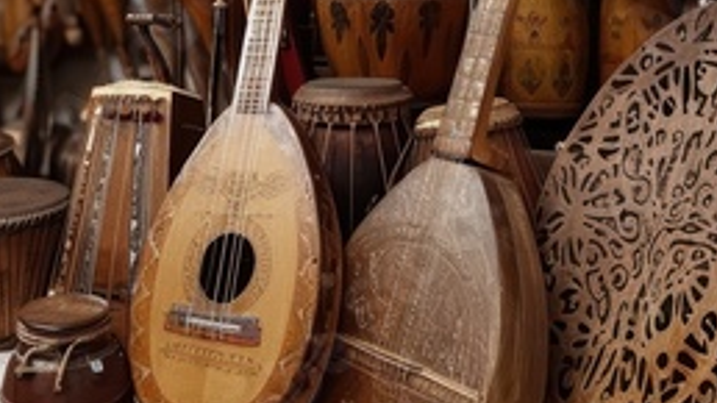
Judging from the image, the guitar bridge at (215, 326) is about 0.12 m long.
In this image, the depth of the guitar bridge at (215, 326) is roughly 1.50 m.
